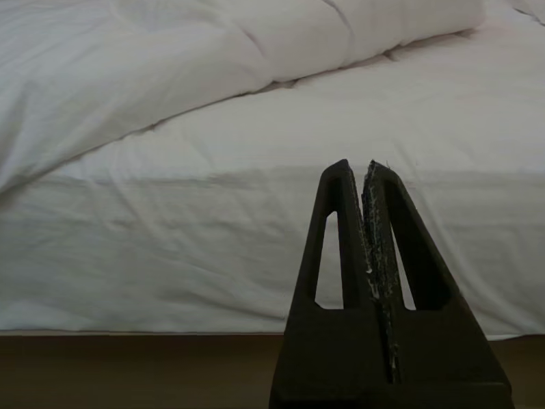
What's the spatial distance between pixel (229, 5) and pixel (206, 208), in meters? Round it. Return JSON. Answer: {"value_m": 0.26}
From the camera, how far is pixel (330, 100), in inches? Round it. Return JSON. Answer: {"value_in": 22}
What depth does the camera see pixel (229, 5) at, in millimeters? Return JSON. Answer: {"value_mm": 559}
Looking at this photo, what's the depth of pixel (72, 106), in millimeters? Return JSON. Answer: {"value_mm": 498}
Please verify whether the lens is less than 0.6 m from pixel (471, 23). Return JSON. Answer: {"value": false}
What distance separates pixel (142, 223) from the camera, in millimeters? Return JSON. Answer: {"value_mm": 513}
